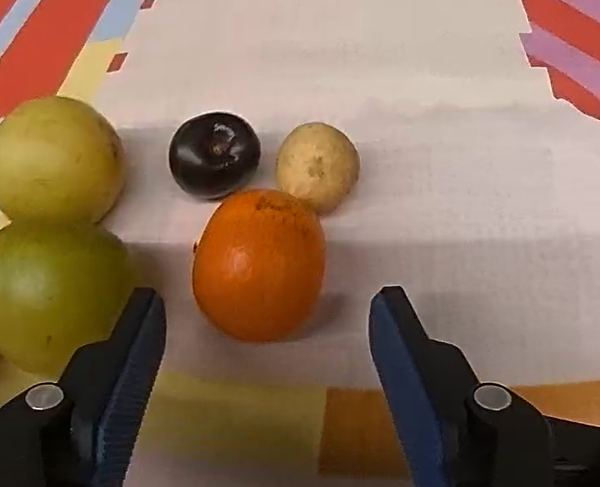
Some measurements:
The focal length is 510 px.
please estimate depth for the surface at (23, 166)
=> 14 cm
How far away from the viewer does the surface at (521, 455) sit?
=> 7 cm
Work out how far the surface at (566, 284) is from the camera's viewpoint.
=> 14 cm
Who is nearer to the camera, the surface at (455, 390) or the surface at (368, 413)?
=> the surface at (455, 390)
